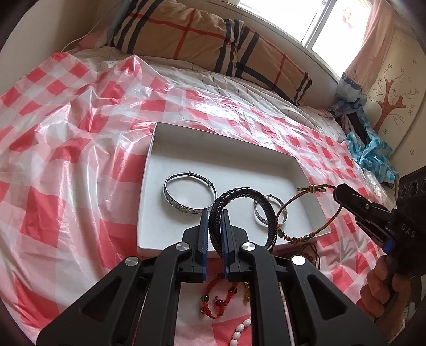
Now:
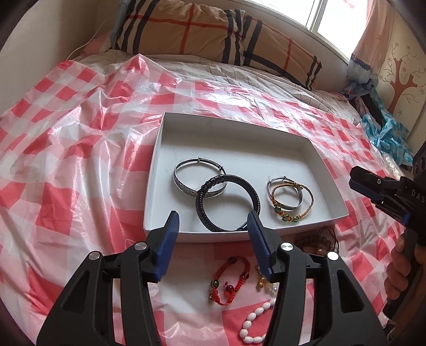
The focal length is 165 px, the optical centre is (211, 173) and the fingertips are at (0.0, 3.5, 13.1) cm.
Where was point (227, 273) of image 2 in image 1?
[216, 288]
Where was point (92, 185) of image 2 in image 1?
[80, 193]
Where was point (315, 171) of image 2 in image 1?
[299, 188]
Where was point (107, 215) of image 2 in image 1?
[96, 228]
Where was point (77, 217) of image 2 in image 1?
[64, 228]
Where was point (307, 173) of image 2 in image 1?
[291, 190]
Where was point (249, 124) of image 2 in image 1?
[238, 141]
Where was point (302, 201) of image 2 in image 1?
[286, 219]
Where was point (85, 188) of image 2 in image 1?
[73, 197]
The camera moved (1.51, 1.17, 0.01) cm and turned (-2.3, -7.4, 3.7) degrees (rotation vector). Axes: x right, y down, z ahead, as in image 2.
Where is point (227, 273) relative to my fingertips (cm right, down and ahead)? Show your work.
Match in image 1: (216, 288)
Lens distortion: large, but it has little effect on this depth
With the camera's turn undone = (216, 288) rotated by (2.3, 7.4, -3.7) degrees = (244, 279)
Disparity in x = 244 - 227 = 17 px
Pixels from centre = 244 - 211 = 33 px
Depth = (focal length × move right - pixels from centre × move ahead) / disparity = (165 × 1.51 - 33 × 0.01) / 17 = (249.15 - 0.33) / 17 = 248.82 / 17 = 14.6 cm
Right of the camera ≈ 1.6 cm
Down from the camera ≈ 10.3 cm
Offset = (right, down, depth) - fingertips = (1.6, 10.3, 14.6) - (0.0, 3.5, 13.1) = (1.6, 6.8, 1.5) cm
Is that point where the fingertips would close? no
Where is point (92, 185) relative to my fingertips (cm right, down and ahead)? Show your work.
Match in image 1: (80, 193)
Lens distortion: too large to triangulate
Estimated depth ≈ 15.6 cm
Right of the camera ≈ -14.1 cm
Down from the camera ≈ 1.4 cm
Offset = (right, down, depth) - fingertips = (-14.1, 1.4, 15.6) - (0.0, 3.5, 13.1) = (-14.1, -2.1, 2.5) cm
Is that point where the fingertips would close? no
